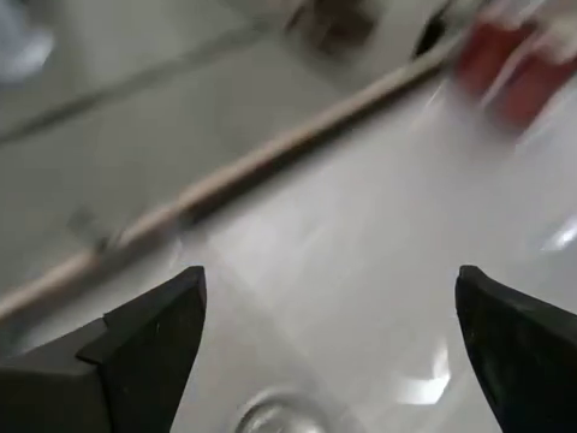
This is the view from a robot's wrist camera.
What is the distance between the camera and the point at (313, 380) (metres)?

0.343 metres

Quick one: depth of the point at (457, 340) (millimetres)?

360 millimetres

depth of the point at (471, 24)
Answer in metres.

0.549 metres

